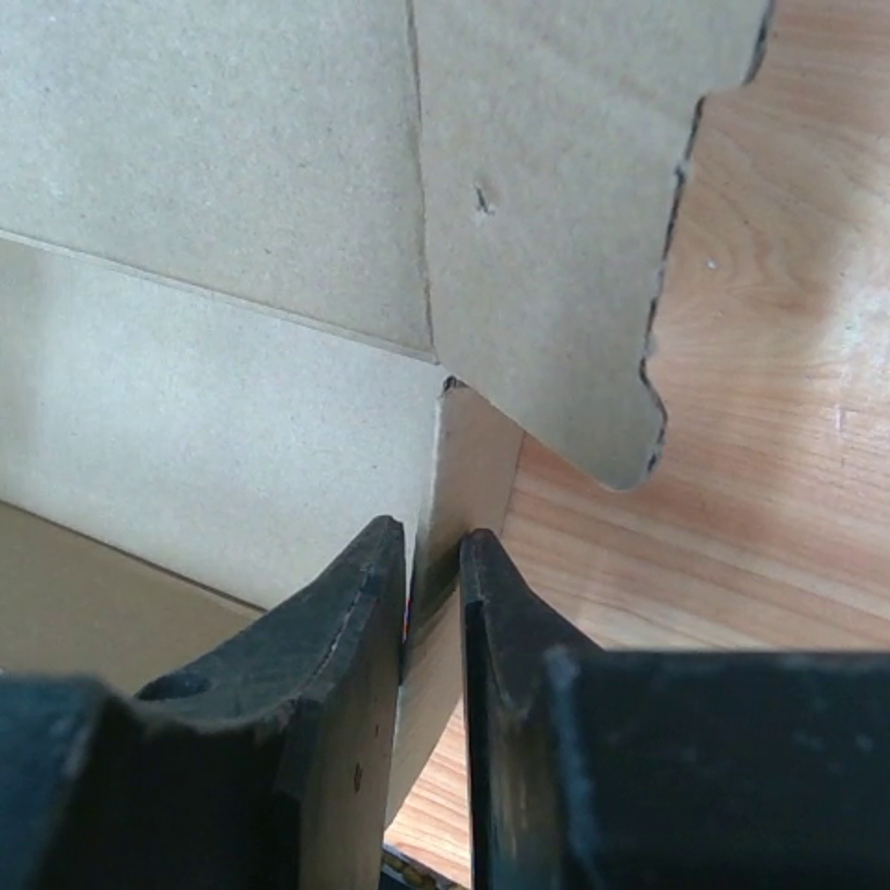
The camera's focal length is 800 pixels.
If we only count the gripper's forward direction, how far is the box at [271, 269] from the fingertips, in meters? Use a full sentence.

The box at [271, 269] lies ahead of the gripper tips, along the gripper axis, by 0.016 m.

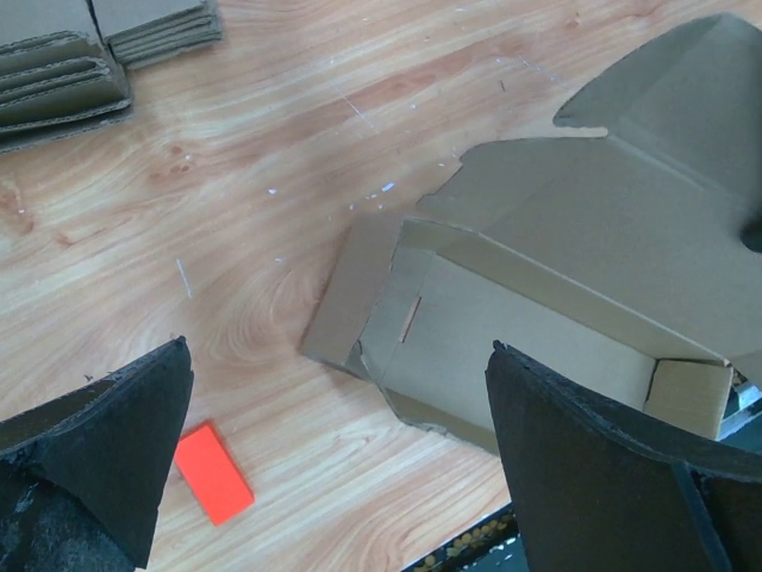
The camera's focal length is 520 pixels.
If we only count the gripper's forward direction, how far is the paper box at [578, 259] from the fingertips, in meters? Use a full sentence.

The paper box at [578, 259] lies ahead of the gripper tips, along the gripper axis, by 0.084 m.

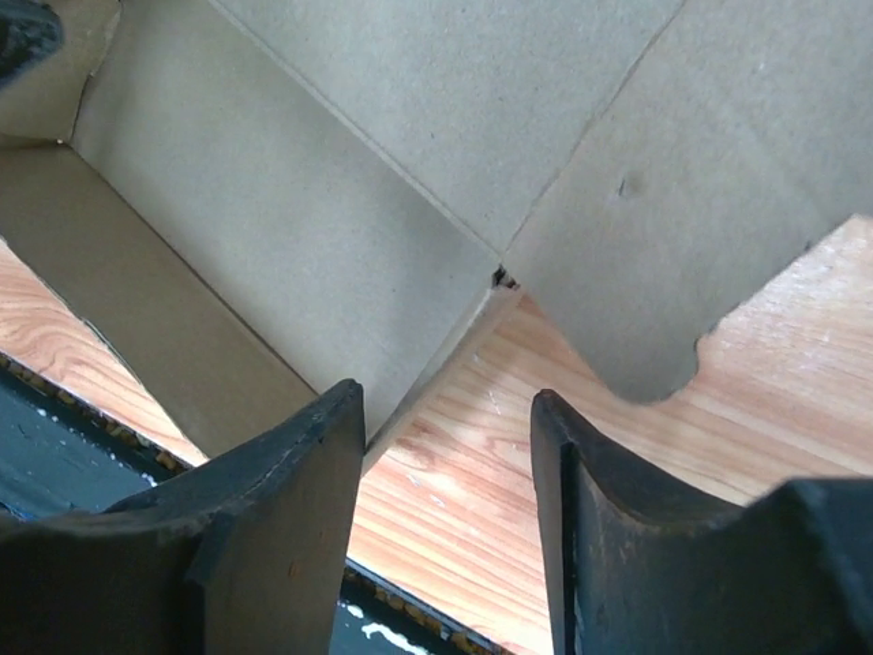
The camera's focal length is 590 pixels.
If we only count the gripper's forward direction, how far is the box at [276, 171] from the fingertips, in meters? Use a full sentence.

The box at [276, 171] lies ahead of the gripper tips, along the gripper axis, by 0.085 m.

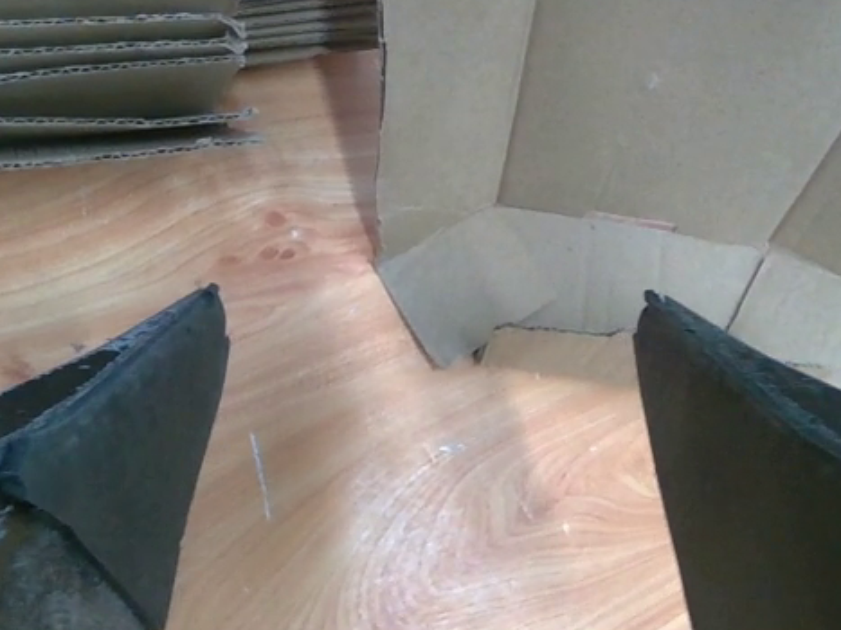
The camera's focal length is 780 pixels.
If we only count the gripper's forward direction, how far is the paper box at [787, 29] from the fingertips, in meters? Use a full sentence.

The paper box at [787, 29] lies ahead of the gripper tips, along the gripper axis, by 0.067 m.

